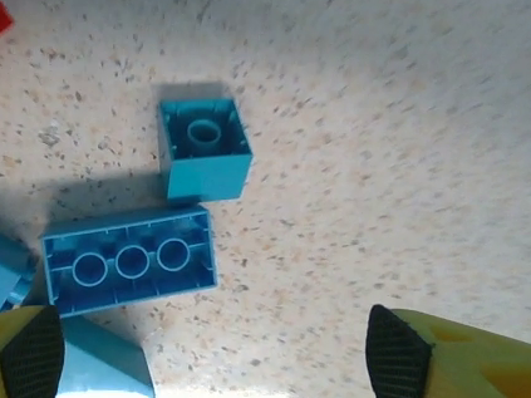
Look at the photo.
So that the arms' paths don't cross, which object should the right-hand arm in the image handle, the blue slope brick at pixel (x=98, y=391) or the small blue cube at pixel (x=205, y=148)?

the small blue cube

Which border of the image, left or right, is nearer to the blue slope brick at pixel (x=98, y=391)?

left

